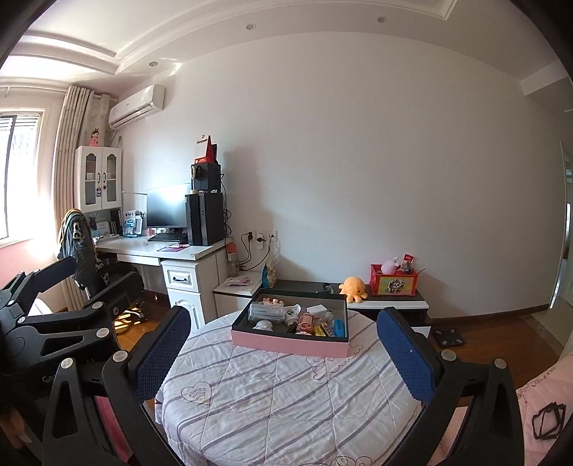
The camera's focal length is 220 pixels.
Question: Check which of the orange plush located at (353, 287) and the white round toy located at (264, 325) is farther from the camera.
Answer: The orange plush is deeper.

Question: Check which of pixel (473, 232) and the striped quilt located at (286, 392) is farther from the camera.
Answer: Pixel (473, 232) is deeper.

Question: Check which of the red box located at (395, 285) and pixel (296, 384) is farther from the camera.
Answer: The red box located at (395, 285) is deeper.

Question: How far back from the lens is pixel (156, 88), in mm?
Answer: 1648 mm from the camera.

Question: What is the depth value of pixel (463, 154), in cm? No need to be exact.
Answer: The camera is 134 cm from pixel (463, 154).

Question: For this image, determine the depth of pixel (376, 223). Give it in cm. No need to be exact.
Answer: Looks like 158 cm.

